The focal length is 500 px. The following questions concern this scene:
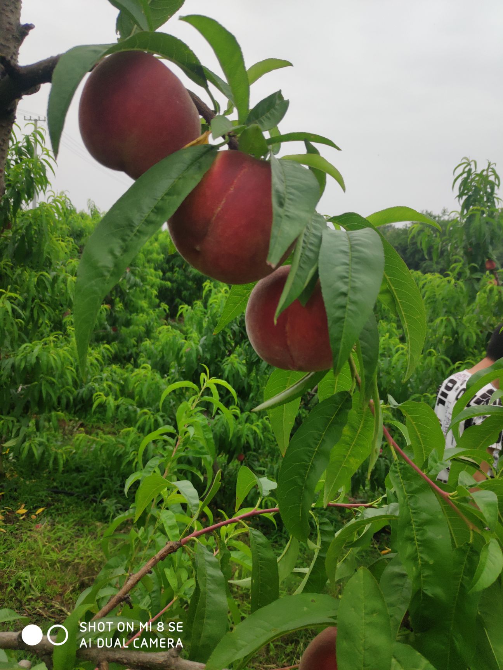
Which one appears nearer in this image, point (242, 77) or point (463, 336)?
point (242, 77)

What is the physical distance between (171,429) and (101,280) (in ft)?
2.22

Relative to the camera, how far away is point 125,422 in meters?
2.74

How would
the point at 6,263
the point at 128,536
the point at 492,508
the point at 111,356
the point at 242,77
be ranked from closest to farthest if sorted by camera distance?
the point at 242,77
the point at 492,508
the point at 128,536
the point at 6,263
the point at 111,356

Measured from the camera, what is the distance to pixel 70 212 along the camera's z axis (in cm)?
392

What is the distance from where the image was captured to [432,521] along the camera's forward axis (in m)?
0.38

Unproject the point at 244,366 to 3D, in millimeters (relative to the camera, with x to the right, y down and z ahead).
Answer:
(-32, 141, 2225)

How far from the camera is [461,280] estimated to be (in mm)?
2561

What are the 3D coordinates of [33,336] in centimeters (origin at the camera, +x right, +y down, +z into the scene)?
(-115, 1, 264)

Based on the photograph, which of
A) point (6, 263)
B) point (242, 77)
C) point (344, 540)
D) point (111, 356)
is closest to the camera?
point (242, 77)

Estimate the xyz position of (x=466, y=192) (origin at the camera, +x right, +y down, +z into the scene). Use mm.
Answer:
(1100, -728, 2557)

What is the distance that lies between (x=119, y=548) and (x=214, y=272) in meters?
0.78

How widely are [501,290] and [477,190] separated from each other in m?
0.61

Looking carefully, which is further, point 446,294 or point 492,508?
point 446,294

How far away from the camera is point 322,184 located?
0.35 meters

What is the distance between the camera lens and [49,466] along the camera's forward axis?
8.46ft

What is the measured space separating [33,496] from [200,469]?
2.99ft

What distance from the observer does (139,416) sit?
7.59ft

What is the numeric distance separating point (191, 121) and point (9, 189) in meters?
2.32

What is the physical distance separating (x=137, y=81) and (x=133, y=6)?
0.12 feet

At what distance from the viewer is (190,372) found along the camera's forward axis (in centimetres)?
224

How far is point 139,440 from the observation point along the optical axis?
2232 millimetres

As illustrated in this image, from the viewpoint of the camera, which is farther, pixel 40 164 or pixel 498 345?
pixel 40 164
